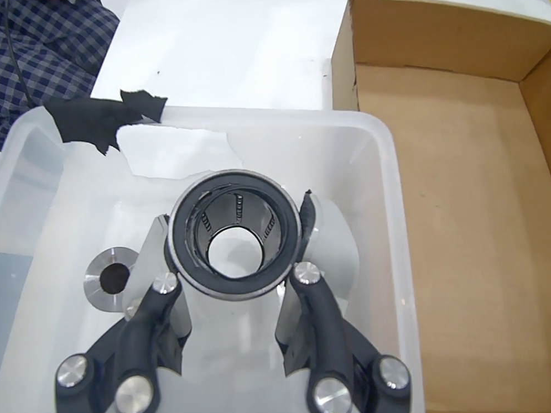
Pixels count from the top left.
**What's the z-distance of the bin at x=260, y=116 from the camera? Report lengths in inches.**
5.2

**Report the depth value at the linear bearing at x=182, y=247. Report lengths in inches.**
4.0

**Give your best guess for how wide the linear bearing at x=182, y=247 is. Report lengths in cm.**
5.1

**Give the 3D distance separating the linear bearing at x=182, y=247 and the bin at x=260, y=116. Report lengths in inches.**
3.0

